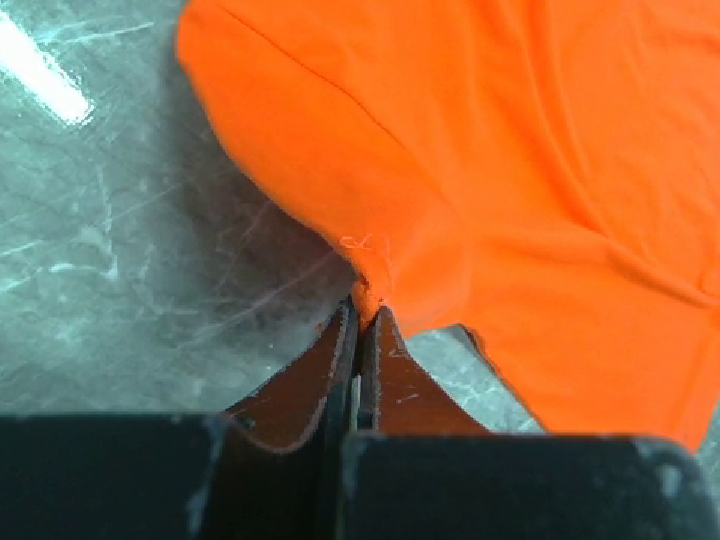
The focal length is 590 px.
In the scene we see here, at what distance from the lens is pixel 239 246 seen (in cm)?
27.1

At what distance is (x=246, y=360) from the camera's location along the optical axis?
0.923 feet

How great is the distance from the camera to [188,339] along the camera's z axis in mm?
264

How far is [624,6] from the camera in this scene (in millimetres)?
407

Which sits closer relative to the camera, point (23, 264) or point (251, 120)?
point (23, 264)

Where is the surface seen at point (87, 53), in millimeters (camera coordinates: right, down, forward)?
(-105, -84, 227)

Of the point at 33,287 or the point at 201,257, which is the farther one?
the point at 201,257

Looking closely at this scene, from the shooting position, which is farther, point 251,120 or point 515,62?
point 515,62

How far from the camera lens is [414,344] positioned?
33.8 centimetres

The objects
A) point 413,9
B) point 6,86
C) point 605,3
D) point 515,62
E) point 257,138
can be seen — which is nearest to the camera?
point 6,86

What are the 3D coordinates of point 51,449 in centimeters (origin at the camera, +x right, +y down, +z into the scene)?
(-1.7, 1.0, 3.4)

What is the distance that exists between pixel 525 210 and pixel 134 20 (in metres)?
0.245

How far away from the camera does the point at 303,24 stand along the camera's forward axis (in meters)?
0.272

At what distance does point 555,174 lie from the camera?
0.373m

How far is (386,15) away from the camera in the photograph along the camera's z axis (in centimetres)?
29.8

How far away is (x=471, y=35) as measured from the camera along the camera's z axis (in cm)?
32.7

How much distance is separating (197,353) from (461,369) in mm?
166

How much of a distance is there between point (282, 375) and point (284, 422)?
20 millimetres

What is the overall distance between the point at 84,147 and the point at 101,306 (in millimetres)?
63

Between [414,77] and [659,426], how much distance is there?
38.2 cm

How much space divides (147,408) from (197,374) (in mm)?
25

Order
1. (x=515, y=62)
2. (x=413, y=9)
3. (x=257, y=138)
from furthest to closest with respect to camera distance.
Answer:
(x=515, y=62) → (x=413, y=9) → (x=257, y=138)

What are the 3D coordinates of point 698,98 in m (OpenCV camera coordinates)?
(0.290, -0.147, 0.479)
